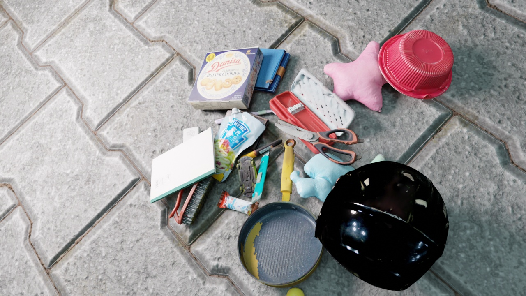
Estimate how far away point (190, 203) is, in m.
0.938
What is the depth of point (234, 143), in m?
0.977
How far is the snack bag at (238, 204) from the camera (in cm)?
94.9
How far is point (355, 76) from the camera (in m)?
0.927
